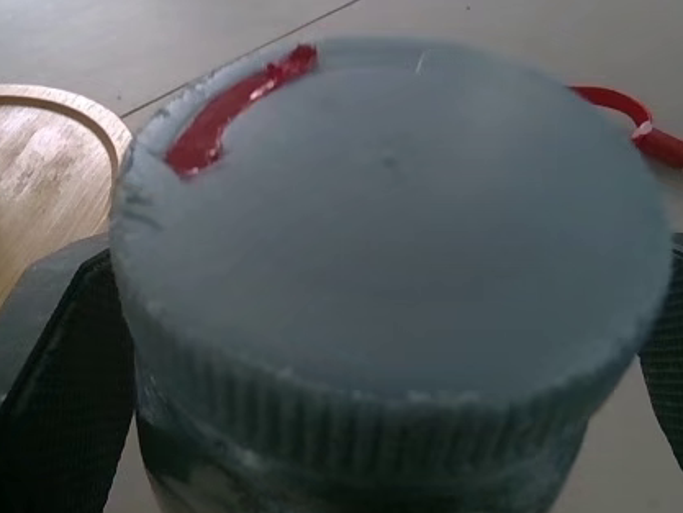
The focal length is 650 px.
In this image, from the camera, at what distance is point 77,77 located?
278mm

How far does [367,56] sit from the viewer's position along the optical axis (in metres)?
0.070

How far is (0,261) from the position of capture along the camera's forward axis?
0.184 metres

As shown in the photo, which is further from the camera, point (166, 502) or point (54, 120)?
point (54, 120)

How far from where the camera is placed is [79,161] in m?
0.218

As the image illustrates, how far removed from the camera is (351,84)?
0.066 meters

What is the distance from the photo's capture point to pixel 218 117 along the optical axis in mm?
64

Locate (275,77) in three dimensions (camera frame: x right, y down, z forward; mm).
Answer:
(-7, -19, 67)

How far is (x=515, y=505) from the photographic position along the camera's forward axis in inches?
2.68

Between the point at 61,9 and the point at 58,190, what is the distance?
0.569ft

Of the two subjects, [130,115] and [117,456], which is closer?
[117,456]

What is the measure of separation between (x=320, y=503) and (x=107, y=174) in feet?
0.584

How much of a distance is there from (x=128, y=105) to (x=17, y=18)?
11.8cm

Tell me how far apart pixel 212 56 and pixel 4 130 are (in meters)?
0.097

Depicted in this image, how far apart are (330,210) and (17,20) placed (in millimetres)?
333

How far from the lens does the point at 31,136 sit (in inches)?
9.02

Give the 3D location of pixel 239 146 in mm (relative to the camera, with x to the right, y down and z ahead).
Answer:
(-10, -11, 61)

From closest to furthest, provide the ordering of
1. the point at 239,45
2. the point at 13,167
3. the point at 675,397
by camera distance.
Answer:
the point at 675,397
the point at 13,167
the point at 239,45

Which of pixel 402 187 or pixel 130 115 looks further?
pixel 130 115

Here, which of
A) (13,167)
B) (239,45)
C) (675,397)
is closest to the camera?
(675,397)

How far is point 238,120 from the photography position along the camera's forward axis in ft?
0.207

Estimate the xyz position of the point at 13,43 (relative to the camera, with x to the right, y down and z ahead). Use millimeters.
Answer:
(-160, -104, 303)
